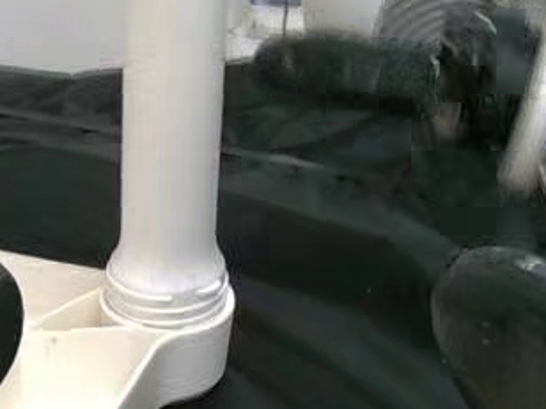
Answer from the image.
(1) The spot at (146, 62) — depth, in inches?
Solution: The depth is 9.7 inches.
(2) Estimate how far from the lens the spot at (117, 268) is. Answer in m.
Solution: Estimated at 0.273 meters.
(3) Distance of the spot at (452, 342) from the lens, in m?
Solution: Roughly 0.099 meters from the viewpoint.
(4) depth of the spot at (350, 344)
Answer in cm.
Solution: Depth: 33.3 centimeters.
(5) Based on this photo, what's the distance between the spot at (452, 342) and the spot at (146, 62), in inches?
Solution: Roughly 6.9 inches in a straight line.
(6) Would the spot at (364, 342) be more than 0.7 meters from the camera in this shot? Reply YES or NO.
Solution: NO
